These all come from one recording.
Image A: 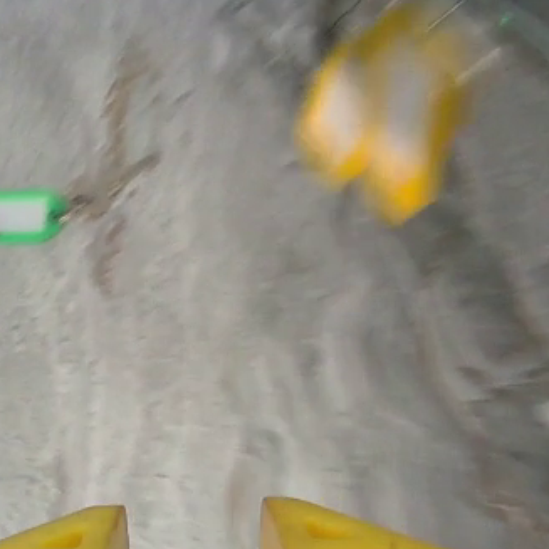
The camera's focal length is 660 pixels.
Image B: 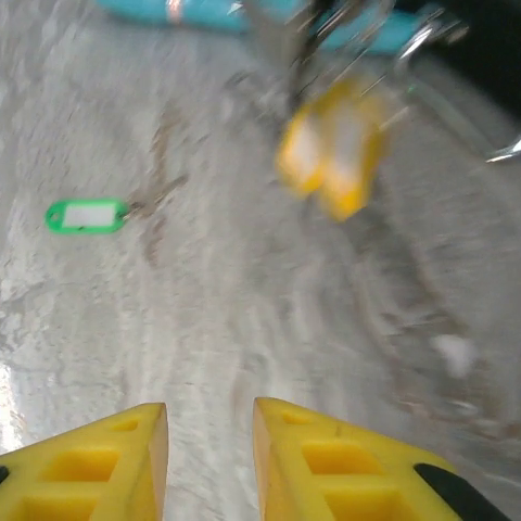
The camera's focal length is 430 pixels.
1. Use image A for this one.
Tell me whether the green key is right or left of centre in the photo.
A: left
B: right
A
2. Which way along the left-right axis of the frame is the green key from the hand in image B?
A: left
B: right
A
